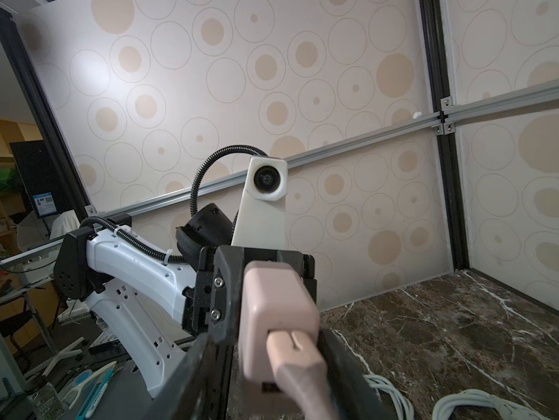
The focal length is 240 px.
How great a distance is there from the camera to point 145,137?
2.044 feet

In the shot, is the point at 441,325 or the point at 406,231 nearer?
the point at 441,325

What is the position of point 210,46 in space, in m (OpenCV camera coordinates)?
(-0.181, -0.397, 0.598)

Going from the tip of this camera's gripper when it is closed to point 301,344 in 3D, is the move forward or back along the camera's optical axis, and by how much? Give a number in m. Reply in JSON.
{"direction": "back", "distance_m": 0.021}

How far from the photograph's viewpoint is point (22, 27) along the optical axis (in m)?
0.544

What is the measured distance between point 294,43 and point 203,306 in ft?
2.140

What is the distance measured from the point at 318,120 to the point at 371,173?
21.2 centimetres

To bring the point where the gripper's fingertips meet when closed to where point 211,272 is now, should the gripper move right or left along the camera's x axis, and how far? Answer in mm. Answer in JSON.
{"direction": "left", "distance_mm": 52}

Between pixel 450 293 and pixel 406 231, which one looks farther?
pixel 406 231

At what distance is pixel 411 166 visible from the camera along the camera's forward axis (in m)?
0.710

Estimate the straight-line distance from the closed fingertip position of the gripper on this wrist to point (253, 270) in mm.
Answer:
27

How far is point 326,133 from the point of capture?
0.670 m

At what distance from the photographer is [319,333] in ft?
0.307

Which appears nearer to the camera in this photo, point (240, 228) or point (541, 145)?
point (240, 228)

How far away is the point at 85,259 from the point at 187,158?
383 mm

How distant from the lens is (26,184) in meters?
0.684

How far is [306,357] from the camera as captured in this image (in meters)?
0.070

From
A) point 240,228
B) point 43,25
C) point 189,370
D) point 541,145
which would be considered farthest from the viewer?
point 43,25

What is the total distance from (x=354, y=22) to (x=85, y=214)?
87.3 cm

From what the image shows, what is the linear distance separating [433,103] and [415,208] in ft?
0.915

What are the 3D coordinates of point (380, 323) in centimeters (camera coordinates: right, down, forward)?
(24.9, 26.5, 60.3)

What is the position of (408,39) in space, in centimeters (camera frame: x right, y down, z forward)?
(34.3, -42.6, 64.5)

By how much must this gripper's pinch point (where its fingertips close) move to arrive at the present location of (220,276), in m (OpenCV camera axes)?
(-0.034, -0.007, 0.067)

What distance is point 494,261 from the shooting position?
66.5cm

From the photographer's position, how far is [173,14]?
57.5 centimetres

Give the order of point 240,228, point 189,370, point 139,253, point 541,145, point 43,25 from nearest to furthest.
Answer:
1. point 189,370
2. point 240,228
3. point 139,253
4. point 541,145
5. point 43,25

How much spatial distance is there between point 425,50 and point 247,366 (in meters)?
0.833
